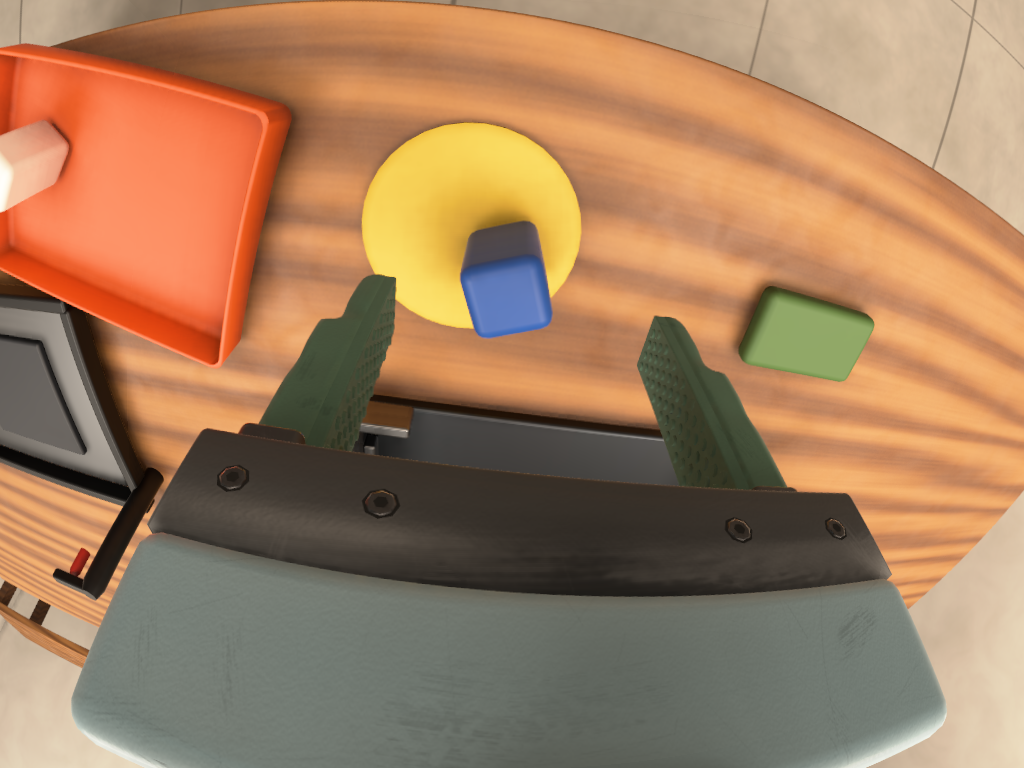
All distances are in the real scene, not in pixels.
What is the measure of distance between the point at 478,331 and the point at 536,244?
0.144 feet

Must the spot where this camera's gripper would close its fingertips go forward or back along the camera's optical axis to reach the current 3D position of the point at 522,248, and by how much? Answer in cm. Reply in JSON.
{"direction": "forward", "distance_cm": 4.0}

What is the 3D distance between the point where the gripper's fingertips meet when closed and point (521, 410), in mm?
157

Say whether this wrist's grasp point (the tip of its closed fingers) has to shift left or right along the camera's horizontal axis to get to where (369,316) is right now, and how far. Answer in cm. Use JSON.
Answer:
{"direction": "left", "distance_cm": 4.0}

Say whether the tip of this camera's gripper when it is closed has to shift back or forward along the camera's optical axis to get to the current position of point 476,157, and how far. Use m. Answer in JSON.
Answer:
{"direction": "forward", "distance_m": 0.057}

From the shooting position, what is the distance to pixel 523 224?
0.711ft

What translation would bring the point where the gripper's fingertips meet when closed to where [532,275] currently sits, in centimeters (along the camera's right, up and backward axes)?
(0.4, 2.3, -3.5)

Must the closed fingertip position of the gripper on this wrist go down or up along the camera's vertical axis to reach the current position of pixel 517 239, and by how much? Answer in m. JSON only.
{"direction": "up", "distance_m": 0.042}

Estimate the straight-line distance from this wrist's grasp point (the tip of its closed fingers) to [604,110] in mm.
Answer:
124

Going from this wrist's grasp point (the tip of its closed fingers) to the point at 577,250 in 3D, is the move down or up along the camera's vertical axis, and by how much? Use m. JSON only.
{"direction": "up", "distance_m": 0.048}

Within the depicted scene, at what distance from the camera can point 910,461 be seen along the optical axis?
1.141 feet

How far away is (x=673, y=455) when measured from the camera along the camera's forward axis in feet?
0.400

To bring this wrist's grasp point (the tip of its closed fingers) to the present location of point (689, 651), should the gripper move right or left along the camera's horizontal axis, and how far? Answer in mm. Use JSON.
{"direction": "right", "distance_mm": 16}

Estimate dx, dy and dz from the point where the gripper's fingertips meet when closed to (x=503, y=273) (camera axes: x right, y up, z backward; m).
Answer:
(-0.007, 0.023, -0.034)

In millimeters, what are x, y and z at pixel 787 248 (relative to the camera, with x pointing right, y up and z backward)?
(154, 76, -237)

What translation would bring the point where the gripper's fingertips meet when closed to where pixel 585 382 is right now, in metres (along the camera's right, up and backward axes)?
(0.040, -0.018, -0.140)

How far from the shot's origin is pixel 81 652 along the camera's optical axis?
4.451 feet

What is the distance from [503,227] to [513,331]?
0.054 metres

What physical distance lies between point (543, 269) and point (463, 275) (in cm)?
3.1

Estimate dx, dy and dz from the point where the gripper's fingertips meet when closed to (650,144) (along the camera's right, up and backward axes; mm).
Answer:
(62, 95, -57)
